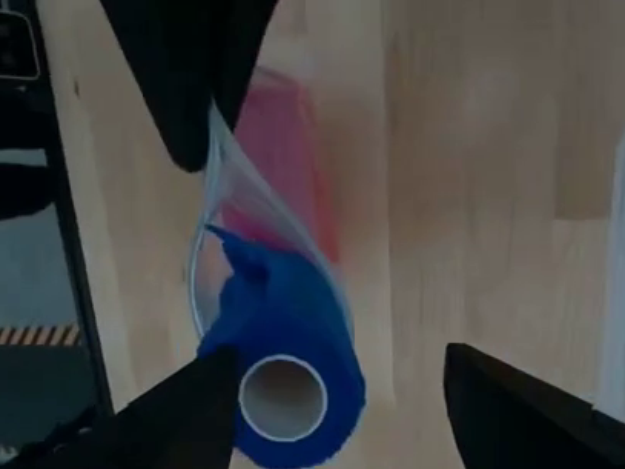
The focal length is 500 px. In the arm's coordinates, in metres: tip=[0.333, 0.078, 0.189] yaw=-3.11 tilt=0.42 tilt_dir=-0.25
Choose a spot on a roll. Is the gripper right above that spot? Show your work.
Roll: at (283, 389)
Spot straight below the gripper: (345, 358)
Gap right in the image ~ -0.015 m
Gap up in the image ~ -0.011 m
Image right, in the arm's axes = (cos(yaw), sin(yaw)) = (cos(-3.11), sin(-3.11)) = (-1.000, -0.032)
Image up, in the arm's axes = (-sin(yaw), cos(yaw)) = (0.032, -1.000)
Move = gap right * image right + gap up * image up = -0.015 * (-1.000, -0.032) + (-0.011) * (0.032, -1.000) = (0.015, 0.011) m
New position = tip + move = (0.333, 0.078) + (0.015, 0.011) = (0.348, 0.089) m
Distance to move = sqrt(0.015**2 + 0.011**2) = 0.019 m
Lined up (within 0.02 m)? 0.019 < 0.02, so yes
